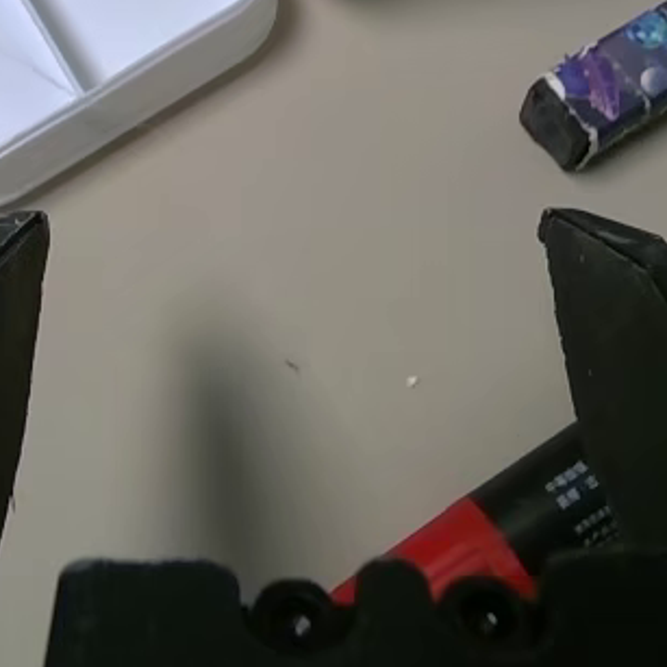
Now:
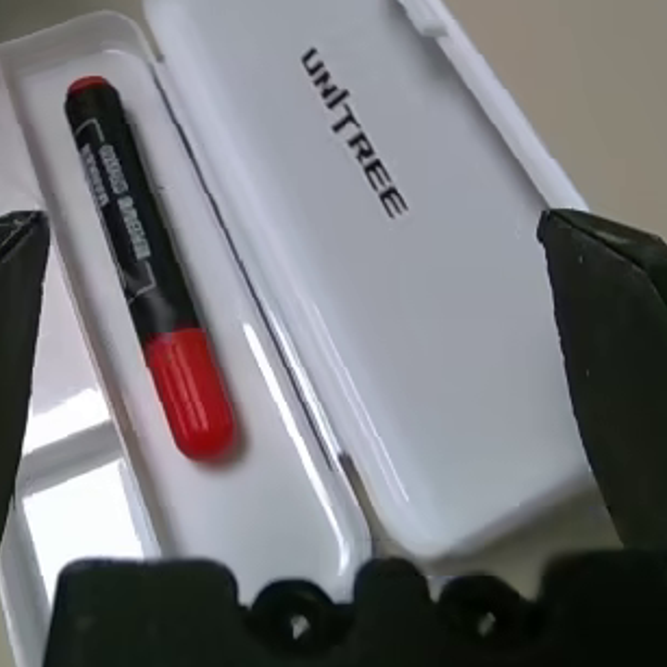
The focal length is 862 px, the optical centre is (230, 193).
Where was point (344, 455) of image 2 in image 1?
out of view
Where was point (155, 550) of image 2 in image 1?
[34, 12]
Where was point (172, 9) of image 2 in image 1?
out of view
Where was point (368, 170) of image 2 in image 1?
out of view
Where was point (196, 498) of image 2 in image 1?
out of view
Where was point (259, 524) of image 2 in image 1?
out of view
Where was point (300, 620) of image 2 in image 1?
on the gripper
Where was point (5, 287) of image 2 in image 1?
on the gripper
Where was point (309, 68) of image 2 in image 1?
out of view
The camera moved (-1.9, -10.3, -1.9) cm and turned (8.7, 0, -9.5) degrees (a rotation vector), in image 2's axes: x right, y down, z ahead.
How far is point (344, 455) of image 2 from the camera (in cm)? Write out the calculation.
Match in image 1: out of view, so can't triangulate
Estimated depth ≈ 21.0 cm
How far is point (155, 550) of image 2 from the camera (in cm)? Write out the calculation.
Match in image 1: (34, 12)
Lens distortion: small
With the camera's turn undone = (34, 12) rotated by (-8.7, 0, 9.5) degrees = (60, 116)
Shift in y = 116 - 550 = -434 px
Pixels from centre = 116 - 193 = -77 px
Depth = (focal length × move down - pixels from centre × move ahead) / shift = (862 × (-10.3) - (-77) × (-1.9)) / (-434) = (-8878.6 - 146.3) / (-434) = -9024.9 / (-434) = 20.8 cm
